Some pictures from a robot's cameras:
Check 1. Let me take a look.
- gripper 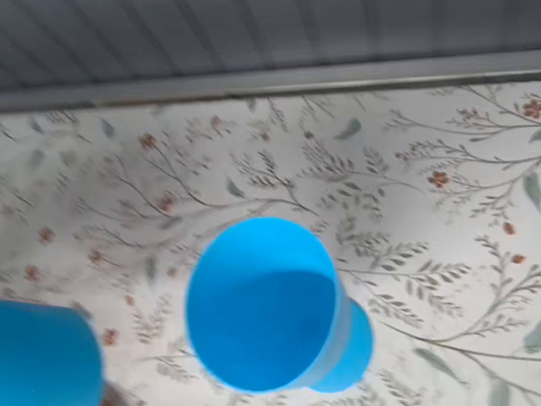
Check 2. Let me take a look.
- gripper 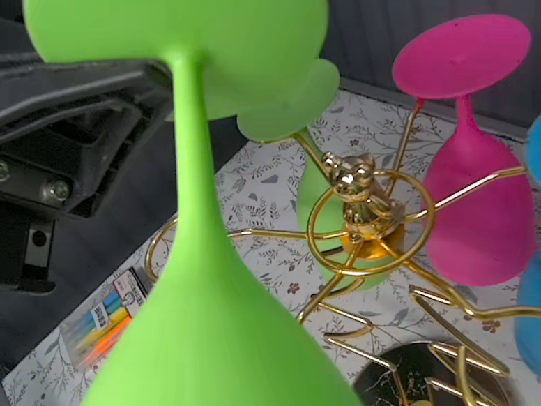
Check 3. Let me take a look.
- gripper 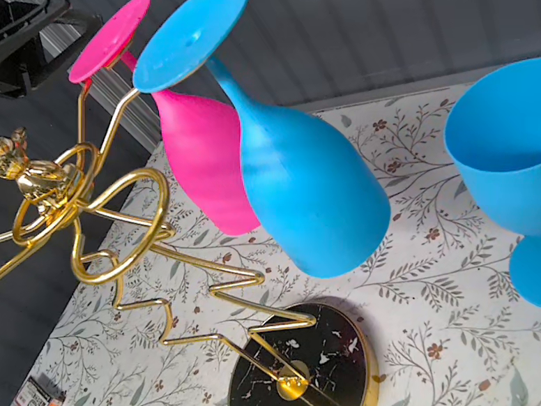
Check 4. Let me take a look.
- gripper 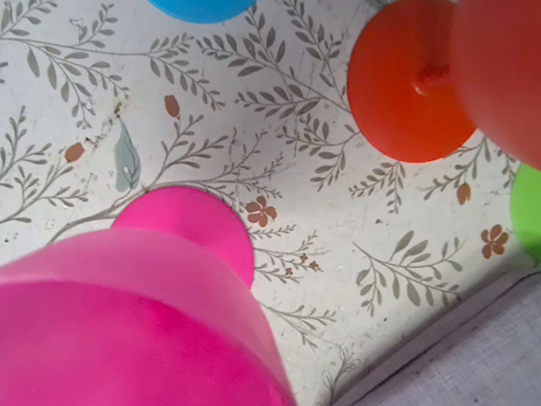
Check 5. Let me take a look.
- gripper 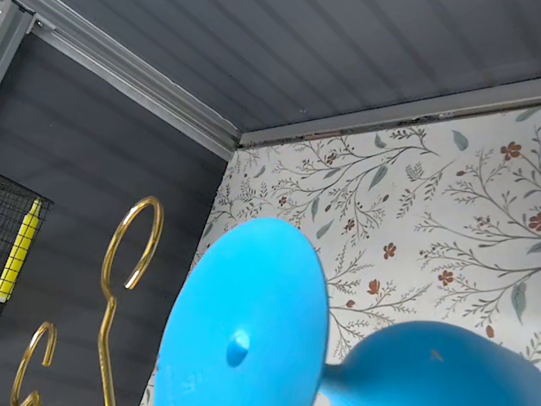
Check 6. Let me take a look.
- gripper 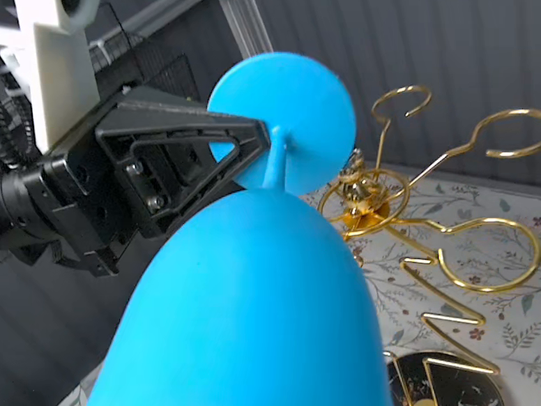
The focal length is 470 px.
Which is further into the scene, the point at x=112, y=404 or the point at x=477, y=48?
The point at x=477, y=48
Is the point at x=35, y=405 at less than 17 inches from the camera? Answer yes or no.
No
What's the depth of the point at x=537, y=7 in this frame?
Around 22.5 inches
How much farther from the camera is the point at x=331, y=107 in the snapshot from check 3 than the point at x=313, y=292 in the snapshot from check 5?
22.1 inches
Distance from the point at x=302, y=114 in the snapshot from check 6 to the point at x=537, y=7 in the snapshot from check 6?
Around 19.4 inches
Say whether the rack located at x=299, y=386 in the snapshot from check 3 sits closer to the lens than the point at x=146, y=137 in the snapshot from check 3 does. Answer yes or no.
Yes
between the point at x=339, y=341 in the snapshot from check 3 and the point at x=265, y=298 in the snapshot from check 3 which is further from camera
The point at x=265, y=298 in the snapshot from check 3
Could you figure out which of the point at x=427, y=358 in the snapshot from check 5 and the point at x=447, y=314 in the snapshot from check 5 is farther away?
The point at x=447, y=314 in the snapshot from check 5
